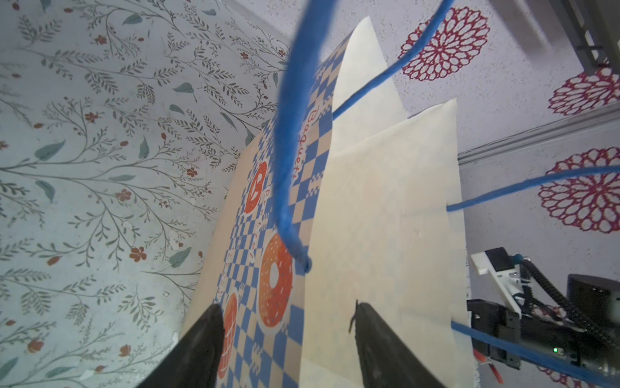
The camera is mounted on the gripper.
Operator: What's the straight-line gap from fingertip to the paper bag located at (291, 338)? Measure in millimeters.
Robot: 8 mm
